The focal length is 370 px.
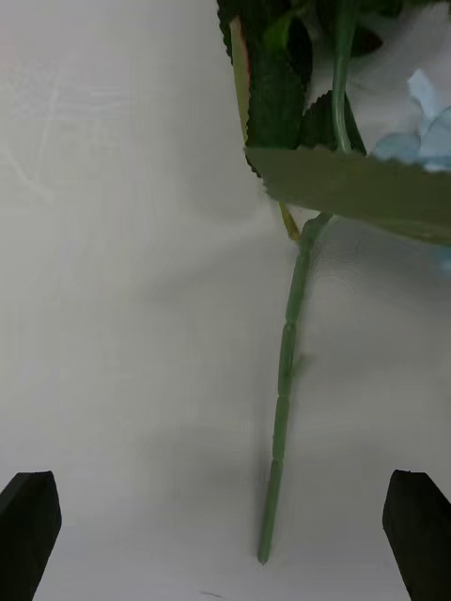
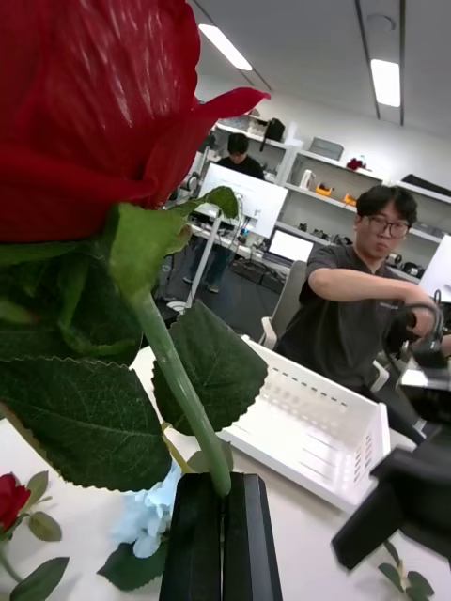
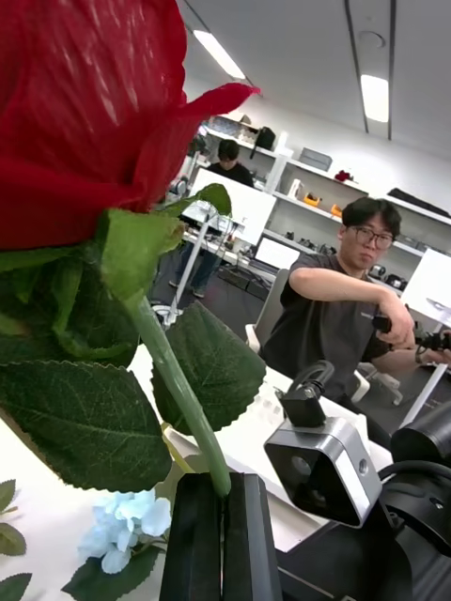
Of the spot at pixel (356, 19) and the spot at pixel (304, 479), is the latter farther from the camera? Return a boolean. False
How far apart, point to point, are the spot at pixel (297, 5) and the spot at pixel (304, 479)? 406.4 cm.
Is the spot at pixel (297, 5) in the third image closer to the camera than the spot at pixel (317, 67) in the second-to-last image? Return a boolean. True
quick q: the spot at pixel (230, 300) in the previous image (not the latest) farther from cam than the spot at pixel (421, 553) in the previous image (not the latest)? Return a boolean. True
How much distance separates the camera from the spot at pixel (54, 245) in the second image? 8.1 cm.
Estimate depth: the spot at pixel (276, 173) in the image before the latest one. 476.9 cm.
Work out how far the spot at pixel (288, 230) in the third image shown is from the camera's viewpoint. 475.6 cm.
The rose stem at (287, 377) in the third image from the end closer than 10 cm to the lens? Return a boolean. False
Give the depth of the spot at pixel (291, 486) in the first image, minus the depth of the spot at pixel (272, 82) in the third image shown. -452.3 cm.
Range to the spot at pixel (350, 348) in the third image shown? 124.2 cm.
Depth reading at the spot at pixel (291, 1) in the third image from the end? 13.5 cm.
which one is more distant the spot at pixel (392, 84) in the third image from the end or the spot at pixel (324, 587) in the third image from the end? The spot at pixel (324, 587) in the third image from the end.
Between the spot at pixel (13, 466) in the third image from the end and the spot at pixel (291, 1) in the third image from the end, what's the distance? 23.4 cm.
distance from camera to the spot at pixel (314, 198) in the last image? 468.5 cm.
